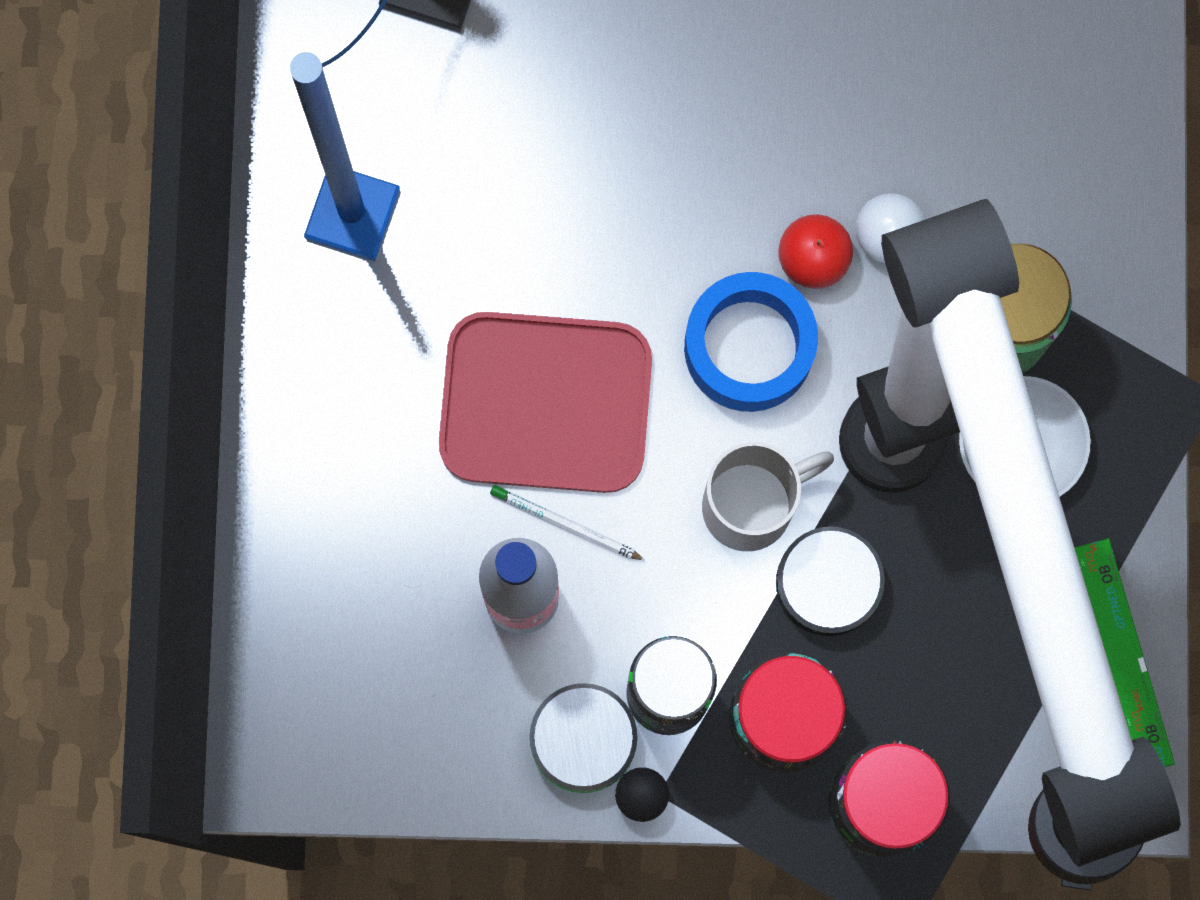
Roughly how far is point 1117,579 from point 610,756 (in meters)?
0.424

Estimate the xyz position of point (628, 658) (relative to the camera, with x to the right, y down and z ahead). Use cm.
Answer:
(2.3, 16.7, 248.1)

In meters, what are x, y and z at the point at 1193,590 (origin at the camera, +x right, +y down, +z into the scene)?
(0.652, 0.154, 3.407)

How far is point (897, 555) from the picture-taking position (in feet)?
8.185

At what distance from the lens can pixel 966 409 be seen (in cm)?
199.3

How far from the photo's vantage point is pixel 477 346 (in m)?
2.517

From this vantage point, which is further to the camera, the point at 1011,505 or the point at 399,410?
the point at 399,410

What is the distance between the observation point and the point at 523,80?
100.58 inches

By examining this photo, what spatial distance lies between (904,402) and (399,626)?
0.482m

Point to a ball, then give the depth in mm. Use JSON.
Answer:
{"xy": [642, 794], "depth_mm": 2421}

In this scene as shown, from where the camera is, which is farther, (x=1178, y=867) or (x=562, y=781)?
(x=1178, y=867)

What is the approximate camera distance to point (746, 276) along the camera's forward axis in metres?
2.481

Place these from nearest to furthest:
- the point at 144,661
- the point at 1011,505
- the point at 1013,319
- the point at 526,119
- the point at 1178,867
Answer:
the point at 1011,505
the point at 144,661
the point at 1013,319
the point at 526,119
the point at 1178,867

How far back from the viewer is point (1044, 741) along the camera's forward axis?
247.3 centimetres

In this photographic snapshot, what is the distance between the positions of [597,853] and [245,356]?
1026 mm

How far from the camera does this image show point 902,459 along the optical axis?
2.445m

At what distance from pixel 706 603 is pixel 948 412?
0.298 metres

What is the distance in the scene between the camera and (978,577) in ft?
8.177
